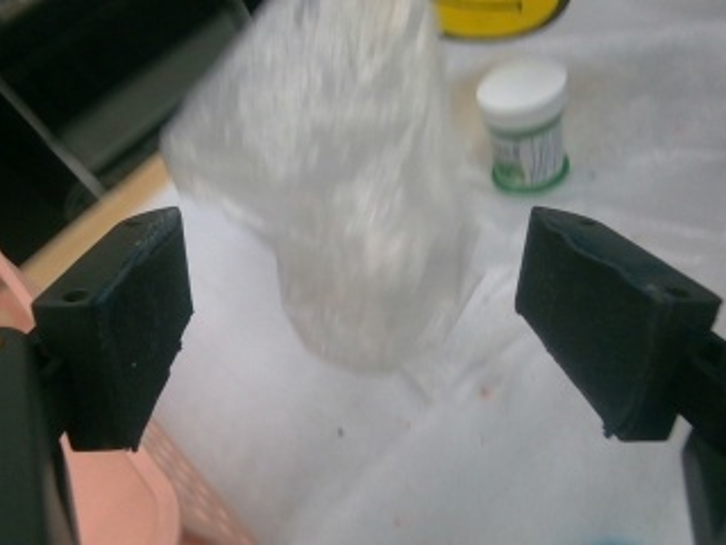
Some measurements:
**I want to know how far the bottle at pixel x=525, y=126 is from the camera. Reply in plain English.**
Depth: 23.2cm.

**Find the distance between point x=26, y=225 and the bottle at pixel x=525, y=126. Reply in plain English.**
~173.5cm

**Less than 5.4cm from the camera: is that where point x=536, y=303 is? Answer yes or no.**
No

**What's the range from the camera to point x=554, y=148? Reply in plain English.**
24.8cm from the camera.

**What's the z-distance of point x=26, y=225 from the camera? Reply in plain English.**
Point x=26, y=225 sits about 151.5cm away.

